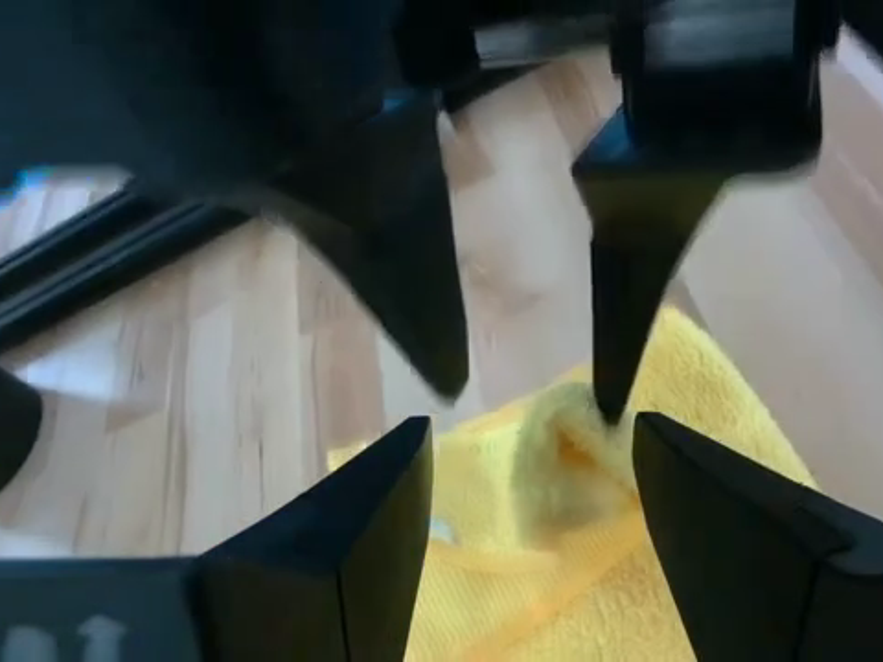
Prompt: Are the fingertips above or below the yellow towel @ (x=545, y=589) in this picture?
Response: Above.

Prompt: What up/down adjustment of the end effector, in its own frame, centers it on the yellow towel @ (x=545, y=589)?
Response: Down 85 millimetres.

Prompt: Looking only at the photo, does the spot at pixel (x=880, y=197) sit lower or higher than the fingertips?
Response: Higher.

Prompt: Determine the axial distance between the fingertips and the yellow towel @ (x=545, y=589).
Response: 54 millimetres.

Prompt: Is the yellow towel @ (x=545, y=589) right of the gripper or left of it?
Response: Right.

